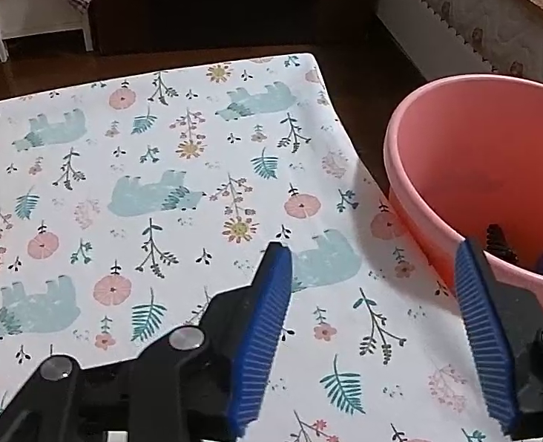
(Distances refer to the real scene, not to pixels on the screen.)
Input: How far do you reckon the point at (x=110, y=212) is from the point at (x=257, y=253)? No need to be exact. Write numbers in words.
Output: Ten centimetres.
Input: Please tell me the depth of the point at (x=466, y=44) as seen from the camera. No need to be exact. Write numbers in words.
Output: Eighty-eight centimetres.
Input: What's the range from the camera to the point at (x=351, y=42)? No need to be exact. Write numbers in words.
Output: One hundred forty centimetres.
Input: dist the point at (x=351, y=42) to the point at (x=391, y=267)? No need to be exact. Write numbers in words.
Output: One hundred thirty-two centimetres.
